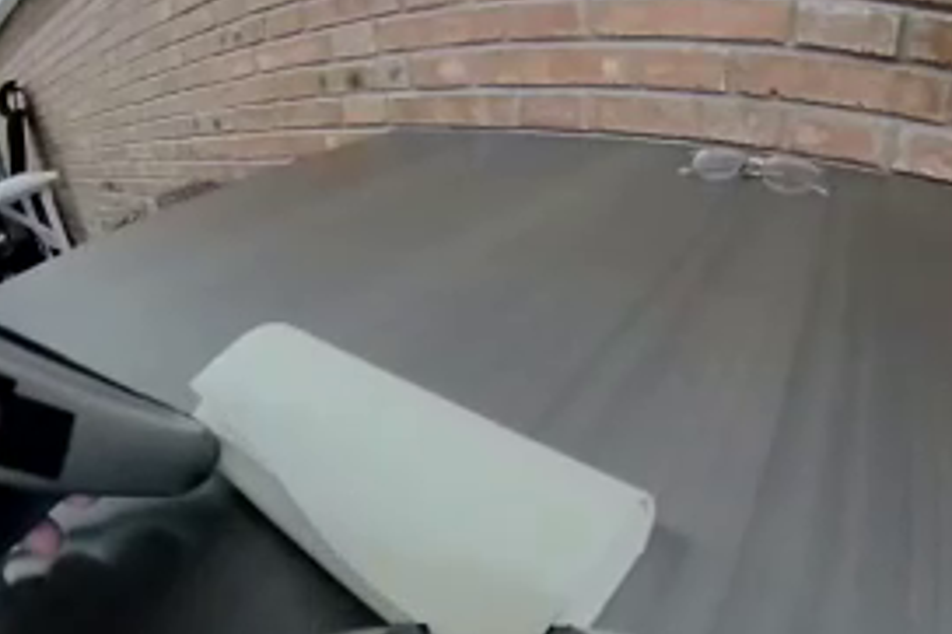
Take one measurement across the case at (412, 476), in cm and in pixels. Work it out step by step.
True size ≈ 5.8 cm
Endpoints: (336, 579), (464, 408)
Apparent size = √((464 − 336)² + (579 − 408)²) = 214 px
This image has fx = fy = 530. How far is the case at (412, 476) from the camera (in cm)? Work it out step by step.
Depth = focal length × true size / apparent size = 530 × 5.8 / 214 = 14.4 cm
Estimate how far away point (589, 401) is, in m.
0.204
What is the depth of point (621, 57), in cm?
57.8
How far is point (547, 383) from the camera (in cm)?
21.6
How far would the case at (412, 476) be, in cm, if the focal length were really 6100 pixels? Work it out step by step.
Depth = focal length × true size / apparent size = 6100 × 5.8 / 214 = 165.3 cm
